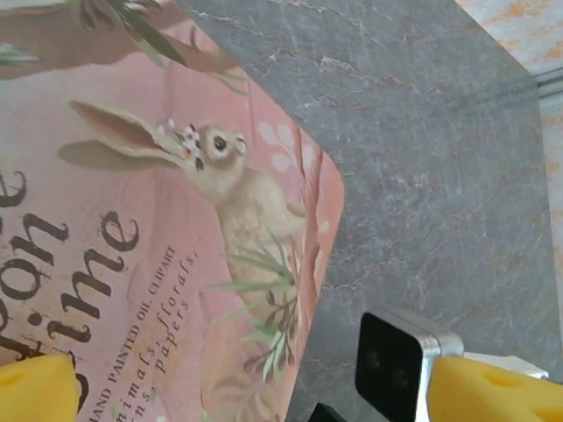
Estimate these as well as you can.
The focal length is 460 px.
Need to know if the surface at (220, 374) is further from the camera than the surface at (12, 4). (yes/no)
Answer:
yes
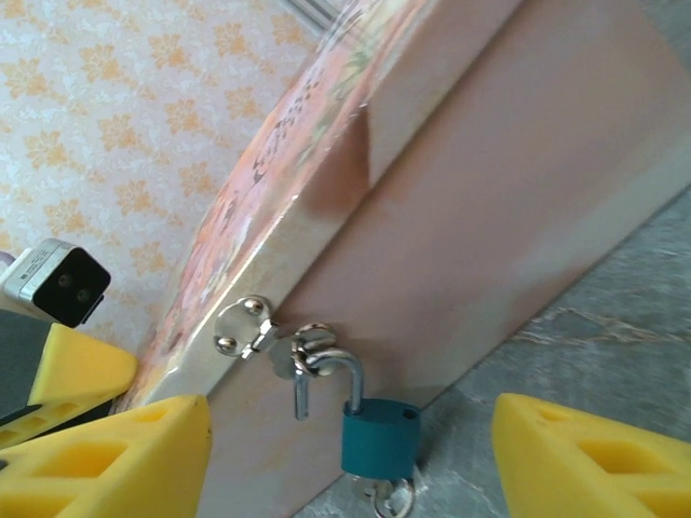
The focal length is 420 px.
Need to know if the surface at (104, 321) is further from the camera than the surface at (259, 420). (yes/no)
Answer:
yes
